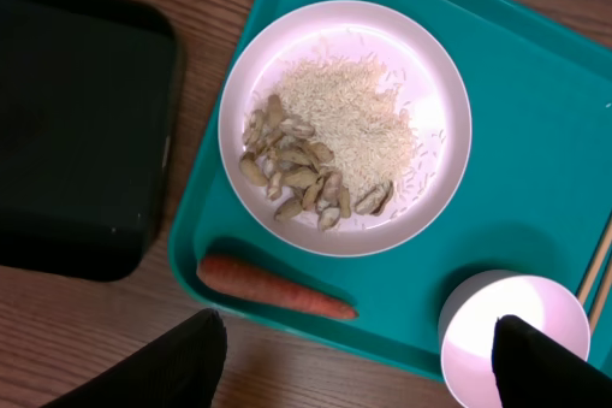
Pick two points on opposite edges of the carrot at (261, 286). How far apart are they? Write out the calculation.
Physical size ≈ 12.6 cm
Edge pixels: (198, 265), (353, 317)
Size in pixels = √((353 - 198)² + (317 - 265)²) = 163 px
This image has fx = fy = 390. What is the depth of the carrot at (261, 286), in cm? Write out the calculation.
Distance = focal length · physical size / size in pixels = 390 · 12.6 / 163 = 30.1 cm
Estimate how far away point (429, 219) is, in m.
0.305
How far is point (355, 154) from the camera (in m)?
0.294
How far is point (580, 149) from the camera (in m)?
0.331
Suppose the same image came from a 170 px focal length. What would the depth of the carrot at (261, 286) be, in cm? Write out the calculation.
Distance = focal length · physical size / size in pixels = 170 · 12.6 / 163 = 13.1 cm
